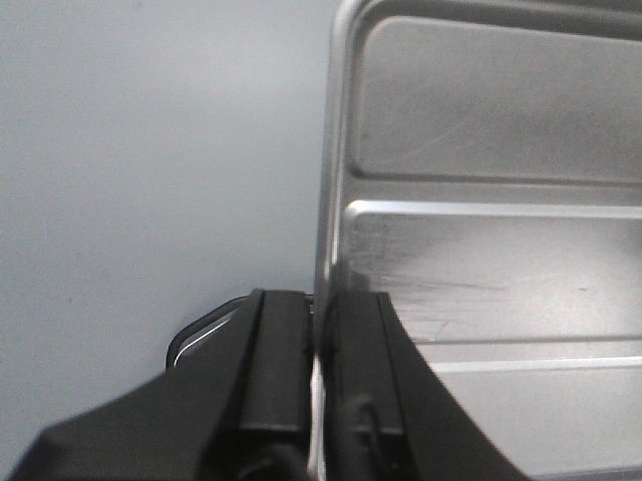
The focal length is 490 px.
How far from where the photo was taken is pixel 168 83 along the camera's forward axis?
97.8 cm

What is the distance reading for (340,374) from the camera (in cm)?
8.6

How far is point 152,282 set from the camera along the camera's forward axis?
0.987 meters

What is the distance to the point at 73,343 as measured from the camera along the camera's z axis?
969mm

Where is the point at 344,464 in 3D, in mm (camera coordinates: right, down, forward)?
(5, 37, 75)

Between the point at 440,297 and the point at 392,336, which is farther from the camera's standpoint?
the point at 440,297

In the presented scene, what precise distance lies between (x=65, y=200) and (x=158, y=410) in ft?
3.317

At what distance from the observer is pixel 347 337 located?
0.316 feet

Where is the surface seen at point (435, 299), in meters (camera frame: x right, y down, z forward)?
(0.040, 0.026, 0.157)

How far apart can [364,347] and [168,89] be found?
0.972m

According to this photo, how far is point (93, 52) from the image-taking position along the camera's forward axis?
969 mm

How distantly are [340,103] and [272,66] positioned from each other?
2.890 feet

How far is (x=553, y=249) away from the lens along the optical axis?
0.158 meters

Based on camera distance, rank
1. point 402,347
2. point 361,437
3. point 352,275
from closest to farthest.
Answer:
point 361,437, point 402,347, point 352,275

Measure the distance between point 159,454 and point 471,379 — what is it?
0.419ft

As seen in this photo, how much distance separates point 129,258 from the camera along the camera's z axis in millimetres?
980

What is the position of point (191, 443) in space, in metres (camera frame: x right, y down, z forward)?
(-0.015, 0.029, 0.063)

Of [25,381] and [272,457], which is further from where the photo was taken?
[25,381]

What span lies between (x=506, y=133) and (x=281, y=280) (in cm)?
89.9

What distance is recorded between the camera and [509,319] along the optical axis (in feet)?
0.540

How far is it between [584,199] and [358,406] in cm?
11.3

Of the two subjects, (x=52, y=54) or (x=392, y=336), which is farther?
(x=52, y=54)

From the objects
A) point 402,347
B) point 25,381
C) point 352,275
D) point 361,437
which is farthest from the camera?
point 25,381
